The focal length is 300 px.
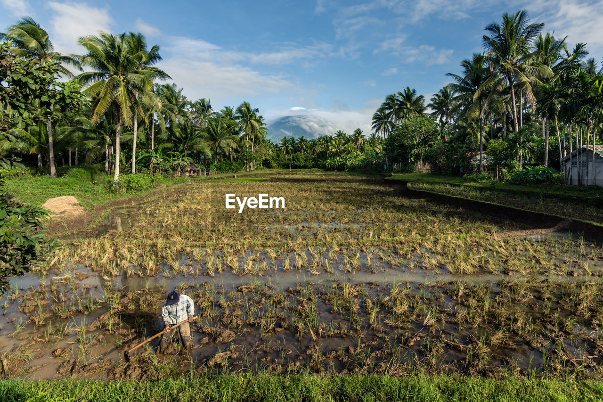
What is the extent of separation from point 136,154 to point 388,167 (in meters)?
39.9

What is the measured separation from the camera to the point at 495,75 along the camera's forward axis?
2288cm

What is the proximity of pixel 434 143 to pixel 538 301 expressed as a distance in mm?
34244

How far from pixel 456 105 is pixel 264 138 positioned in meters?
40.4

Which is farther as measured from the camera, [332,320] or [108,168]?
[108,168]

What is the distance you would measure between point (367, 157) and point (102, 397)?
55.2 m

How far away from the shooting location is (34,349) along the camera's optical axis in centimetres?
400

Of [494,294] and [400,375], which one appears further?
[494,294]

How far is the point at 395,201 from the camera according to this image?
58.3 feet

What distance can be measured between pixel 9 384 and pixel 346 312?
14.1 feet

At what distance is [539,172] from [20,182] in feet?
105

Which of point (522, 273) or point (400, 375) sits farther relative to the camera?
point (522, 273)

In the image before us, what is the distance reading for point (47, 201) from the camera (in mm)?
11930

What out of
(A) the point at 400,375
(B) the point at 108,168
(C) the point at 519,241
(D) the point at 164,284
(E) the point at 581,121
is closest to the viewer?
(A) the point at 400,375

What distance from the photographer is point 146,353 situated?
3891 mm

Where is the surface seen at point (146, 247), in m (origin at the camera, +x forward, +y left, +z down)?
(8.42, 4.43, 1.33)

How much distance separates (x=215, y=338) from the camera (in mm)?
4336

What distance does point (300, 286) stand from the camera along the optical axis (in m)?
6.11

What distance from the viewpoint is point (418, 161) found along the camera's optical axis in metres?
39.5

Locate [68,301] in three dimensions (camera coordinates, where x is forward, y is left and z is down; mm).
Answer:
(5438, 4303, 1850)

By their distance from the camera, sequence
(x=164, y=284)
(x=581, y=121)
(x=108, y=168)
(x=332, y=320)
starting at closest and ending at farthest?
1. (x=332, y=320)
2. (x=164, y=284)
3. (x=581, y=121)
4. (x=108, y=168)

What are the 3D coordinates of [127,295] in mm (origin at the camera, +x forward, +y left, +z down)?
(5609, 3301, 1792)

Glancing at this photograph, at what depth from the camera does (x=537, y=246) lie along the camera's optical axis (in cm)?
828
